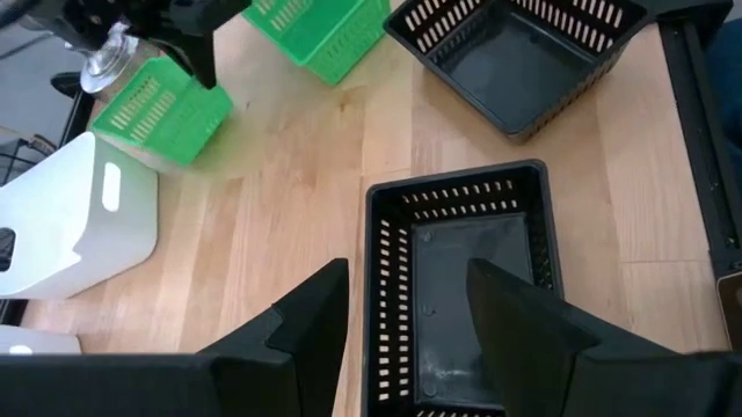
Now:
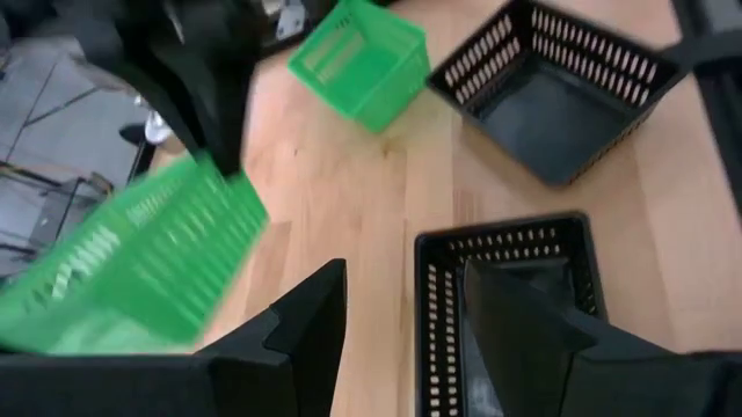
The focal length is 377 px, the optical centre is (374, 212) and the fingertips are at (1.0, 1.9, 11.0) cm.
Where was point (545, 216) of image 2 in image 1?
[503, 167]
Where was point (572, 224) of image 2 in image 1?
[529, 176]
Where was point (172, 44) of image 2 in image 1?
out of view
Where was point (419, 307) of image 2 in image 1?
[369, 263]
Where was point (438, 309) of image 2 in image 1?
[391, 266]
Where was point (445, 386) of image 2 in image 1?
[396, 346]
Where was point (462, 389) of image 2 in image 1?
[413, 350]
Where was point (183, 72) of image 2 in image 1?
out of view
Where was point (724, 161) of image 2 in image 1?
[681, 115]
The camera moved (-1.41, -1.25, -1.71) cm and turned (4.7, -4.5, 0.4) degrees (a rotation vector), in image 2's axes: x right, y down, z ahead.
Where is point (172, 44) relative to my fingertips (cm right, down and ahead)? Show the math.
Same point in image 1: out of view, so can't triangulate
Depth by eye ≈ 16.7 cm
Right of the camera ≈ -9.1 cm
Down from the camera ≈ -7.6 cm
From the fingertips = (right, down, depth) − fingertips = (-9.1, -7.6, 16.7) − (1.0, 1.9, 11.0) = (-10.1, -9.5, 5.7) cm
Between the fingers? no
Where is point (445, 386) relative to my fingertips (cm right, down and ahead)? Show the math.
Same point in image 1: (396, 346)
Lens distortion: small
Without the rotation = (396, 346) rotated by (-4.7, 4.5, -0.4) degrees = (428, 383)
Parallax in x = 428 − 445 = -17 px
Pixels from centre = 428 − 374 = 54 px
Depth = (focal length × move right − pixels from centre × move ahead) ÷ parallax = (377 × (-1.41) − 54 × (-1.71)) ÷ (-17) = (-531.57 − (-92.34)) ÷ (-17) = -439.23 ÷ (-17) = 25.8 cm
Right of the camera ≈ 5.0 cm
Down from the camera ≈ 12.1 cm
From the fingertips = (right, down, depth) − fingertips = (5.0, 12.1, 25.8) − (1.0, 1.9, 11.0) = (4.0, 10.2, 14.8) cm
Between the fingers? no
